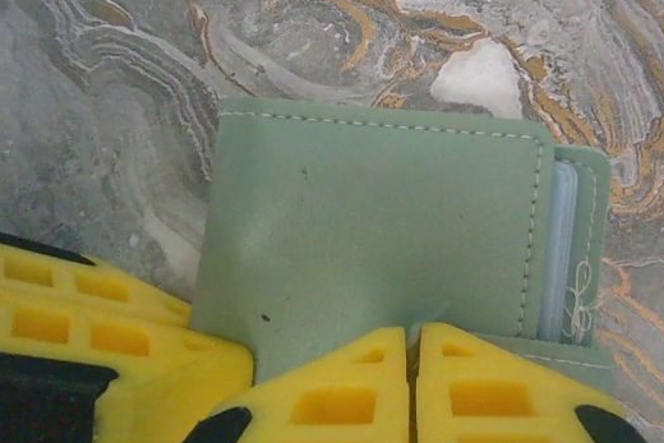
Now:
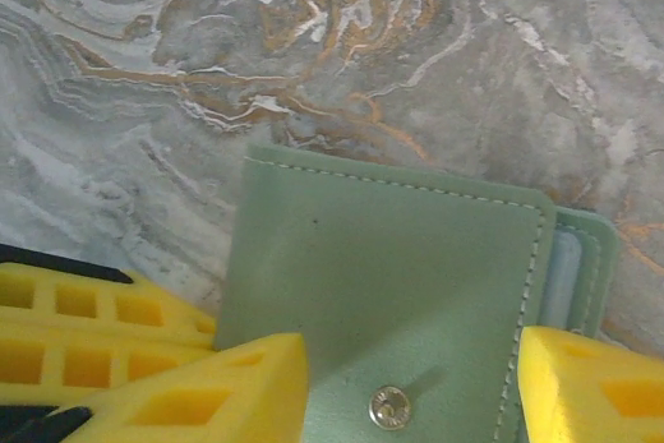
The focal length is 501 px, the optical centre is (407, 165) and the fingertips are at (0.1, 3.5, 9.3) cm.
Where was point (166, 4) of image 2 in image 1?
[379, 98]
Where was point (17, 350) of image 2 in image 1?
out of view
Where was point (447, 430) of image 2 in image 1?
out of view
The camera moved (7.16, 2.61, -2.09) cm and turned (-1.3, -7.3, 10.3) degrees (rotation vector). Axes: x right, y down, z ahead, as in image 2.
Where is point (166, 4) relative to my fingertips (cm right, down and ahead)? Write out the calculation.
Same point in image 1: (379, 98)
Lens distortion: small
Corrected for the turn = (379, 98) rotated by (1.3, 7.3, -10.3) degrees = (430, 87)
Parallax in x = 430 - 166 = 264 px
Pixels from centre = 430 - 407 = 23 px
Depth = (focal length * move right - pixels from centre * move ahead) / parallax = (501 * 7.16 - 23 * (-2.09)) / 264 = (3587.16 - (-48.07)) / 264 = 3635.23 / 264 = 13.8 cm
Right of the camera = (x - centre x) * depth / focal length = (166 - 407) * 13.8 / 501 = -6.6 cm
Down from the camera = (y - centre y) * depth / focal length = (4 - 165) * 13.8 / 501 = -4.4 cm
Offset = (right, down, depth) - fingertips = (-6.6, -4.4, 13.8) - (0.1, 3.5, 9.3) = (-6.7, -7.9, 4.5) cm
Would closing now pinch that exact spot? no
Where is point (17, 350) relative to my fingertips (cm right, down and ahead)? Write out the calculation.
Same point in image 1: out of view, so can't triangulate
Depth ≈ 8.5 cm
Right of the camera ≈ -6.8 cm
Down from the camera ≈ 3.2 cm
Offset = (right, down, depth) - fingertips = (-6.8, 3.2, 8.5) - (0.1, 3.5, 9.3) = (-6.9, -0.3, -0.8) cm
Would closing now pinch that exact spot? no
